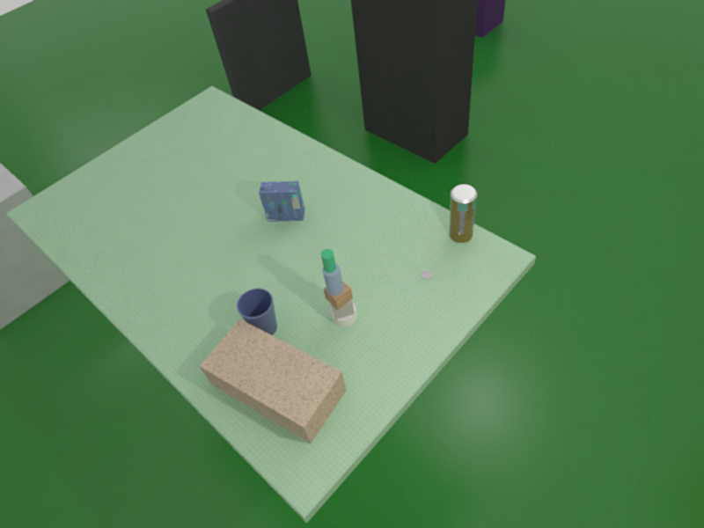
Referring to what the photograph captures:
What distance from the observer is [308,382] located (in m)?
0.97

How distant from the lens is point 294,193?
125.0 centimetres

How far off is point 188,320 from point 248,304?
16.0cm

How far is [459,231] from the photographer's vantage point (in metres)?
1.19

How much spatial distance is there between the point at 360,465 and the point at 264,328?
2.917 ft

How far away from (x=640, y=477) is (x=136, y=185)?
1696 mm

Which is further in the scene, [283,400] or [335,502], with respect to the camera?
[335,502]

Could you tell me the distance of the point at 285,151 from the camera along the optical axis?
1495 mm

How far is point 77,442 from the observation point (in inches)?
76.19

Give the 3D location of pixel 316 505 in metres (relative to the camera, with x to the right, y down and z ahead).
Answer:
(-0.059, 0.400, 0.909)

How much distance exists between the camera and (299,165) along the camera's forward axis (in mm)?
1454

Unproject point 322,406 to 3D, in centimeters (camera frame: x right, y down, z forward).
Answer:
(-5.1, 24.6, 95.2)

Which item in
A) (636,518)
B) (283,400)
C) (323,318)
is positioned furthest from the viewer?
(636,518)

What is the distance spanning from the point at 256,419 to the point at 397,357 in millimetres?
288

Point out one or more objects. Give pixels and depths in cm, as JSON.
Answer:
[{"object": "cylinder", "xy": [328, 260], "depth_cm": 97.6}, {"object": "box", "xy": [282, 201], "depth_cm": 127.3}, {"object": "can", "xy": [462, 213], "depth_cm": 114.7}]

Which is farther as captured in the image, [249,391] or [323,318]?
[323,318]

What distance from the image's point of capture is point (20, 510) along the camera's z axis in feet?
5.92

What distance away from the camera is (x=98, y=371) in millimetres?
2110
